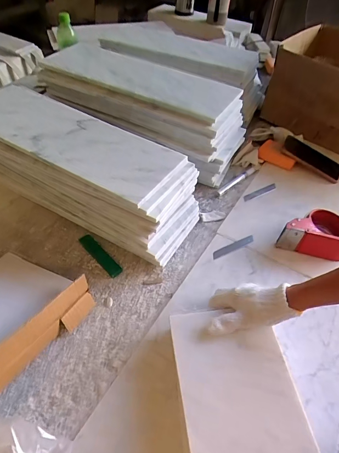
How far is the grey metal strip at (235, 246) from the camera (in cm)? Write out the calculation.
Endpoints: (212, 256), (253, 238)
Real span ≈ 8.9 cm
Span in pixels = √((253 - 212)² + (256 - 238)²) = 45 px
Focal length ≈ 320 px
Distance = focal length · real span / span in pixels = 320 · 8.9 / 45 = 63.3 cm
